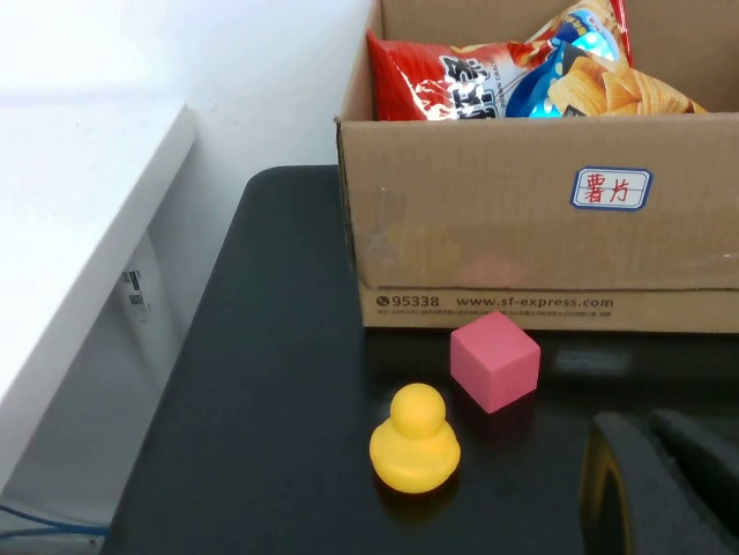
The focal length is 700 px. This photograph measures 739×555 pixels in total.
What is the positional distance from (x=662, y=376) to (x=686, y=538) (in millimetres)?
350

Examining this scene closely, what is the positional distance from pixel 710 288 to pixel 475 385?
5.63 inches

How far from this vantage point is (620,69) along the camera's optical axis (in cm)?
38.8

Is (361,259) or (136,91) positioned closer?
(361,259)

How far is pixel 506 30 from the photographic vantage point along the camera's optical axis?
517mm

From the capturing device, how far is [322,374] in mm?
415

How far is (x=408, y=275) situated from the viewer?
1.344 ft

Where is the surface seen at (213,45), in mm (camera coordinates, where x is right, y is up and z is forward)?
(-121, 191, 557)

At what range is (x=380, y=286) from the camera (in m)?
0.418

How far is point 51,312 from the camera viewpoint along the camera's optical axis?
0.401 metres

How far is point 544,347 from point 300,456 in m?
0.160

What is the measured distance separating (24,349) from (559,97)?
1.040 ft

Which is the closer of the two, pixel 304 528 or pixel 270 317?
pixel 304 528

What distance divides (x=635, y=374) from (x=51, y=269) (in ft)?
1.155

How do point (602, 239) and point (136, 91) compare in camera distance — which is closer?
point (602, 239)

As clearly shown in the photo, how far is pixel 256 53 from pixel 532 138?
29.6 centimetres

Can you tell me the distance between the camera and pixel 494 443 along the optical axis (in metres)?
0.369

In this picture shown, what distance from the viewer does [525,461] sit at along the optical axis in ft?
1.178

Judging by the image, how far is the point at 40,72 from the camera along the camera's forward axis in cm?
58.5

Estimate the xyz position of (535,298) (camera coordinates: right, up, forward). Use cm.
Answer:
(10.0, -0.7, 41.2)

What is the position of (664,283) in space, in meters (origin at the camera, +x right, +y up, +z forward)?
(0.168, 0.002, 0.394)
